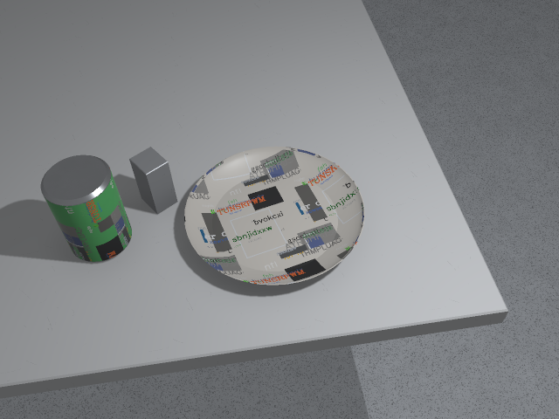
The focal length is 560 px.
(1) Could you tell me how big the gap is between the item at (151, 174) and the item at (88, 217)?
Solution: About 35mm.
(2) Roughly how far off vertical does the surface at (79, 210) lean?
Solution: About 0 degrees.
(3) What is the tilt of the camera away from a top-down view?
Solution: About 40 degrees.
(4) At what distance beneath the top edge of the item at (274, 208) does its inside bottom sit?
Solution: About 20mm.
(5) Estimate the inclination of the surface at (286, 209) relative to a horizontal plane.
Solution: About 0 degrees.
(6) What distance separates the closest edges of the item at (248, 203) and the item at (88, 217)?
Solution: About 66mm.
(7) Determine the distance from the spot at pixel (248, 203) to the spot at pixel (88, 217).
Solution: About 198mm.
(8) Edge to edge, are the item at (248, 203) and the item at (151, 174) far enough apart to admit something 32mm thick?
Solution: No.
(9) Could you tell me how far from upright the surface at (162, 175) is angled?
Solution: About 0 degrees.
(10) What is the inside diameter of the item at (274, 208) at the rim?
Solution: About 214mm.
